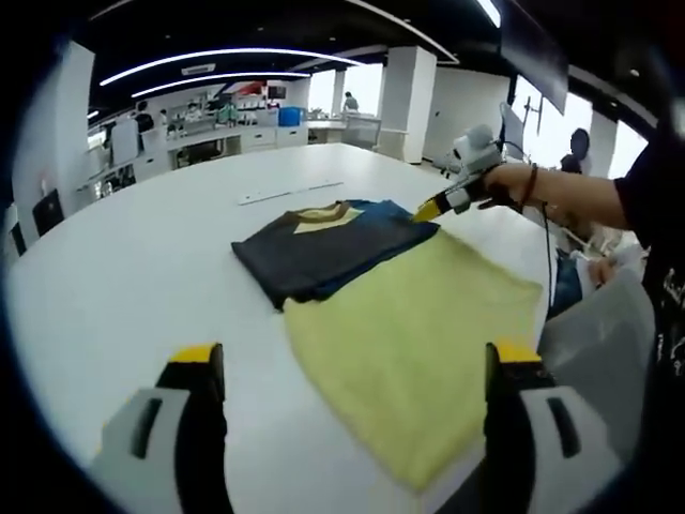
From the camera, how far is the surface at x=189, y=107? 3.750 meters
Which one's further back, the surface at x=505, y=318 or the surface at x=345, y=437? The surface at x=505, y=318
distance camera the surface at x=285, y=156 0.859 meters
Compared with the surface at x=257, y=77, is the surface at x=377, y=144 closer to the camera? Reply YES or NO. YES
